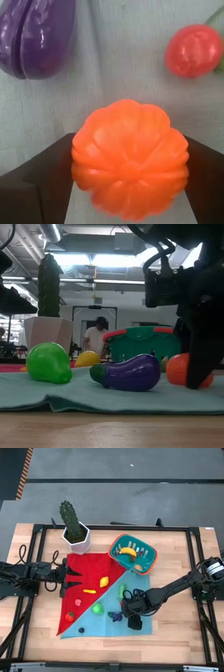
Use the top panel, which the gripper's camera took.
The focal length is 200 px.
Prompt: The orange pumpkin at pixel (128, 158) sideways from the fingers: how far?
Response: left 0.004m

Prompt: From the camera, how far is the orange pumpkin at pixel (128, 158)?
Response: 0.079m

